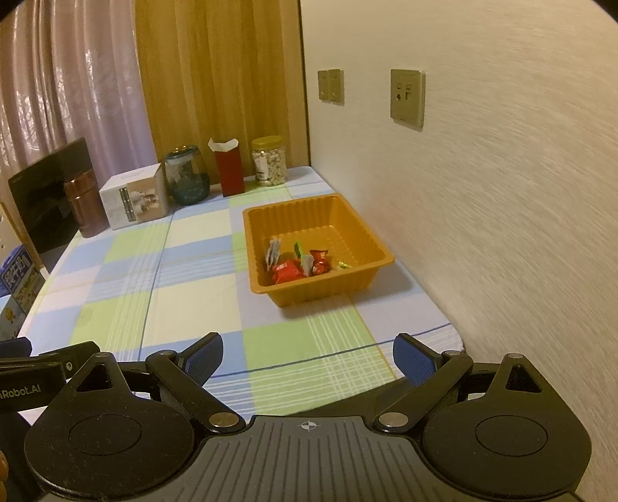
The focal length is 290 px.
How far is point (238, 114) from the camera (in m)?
0.801
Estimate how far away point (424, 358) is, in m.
0.099
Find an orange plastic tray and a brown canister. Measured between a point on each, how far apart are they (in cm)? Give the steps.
Orange plastic tray: at (323, 222), depth: about 63.4 cm
Brown canister: at (82, 190), depth: about 64.5 cm
Difference in the image plane: about 71.4 cm
Depth difference = 64.5 - 63.4 = 1.1 cm
Straight-line distance = sqrt(difference in the image plane^2 + depth difference^2) = sqrt(71.4^2 + 1.1^2) = 71.4 cm
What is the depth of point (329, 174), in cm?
82.1
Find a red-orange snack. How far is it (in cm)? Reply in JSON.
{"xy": [288, 270], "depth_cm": 42.5}
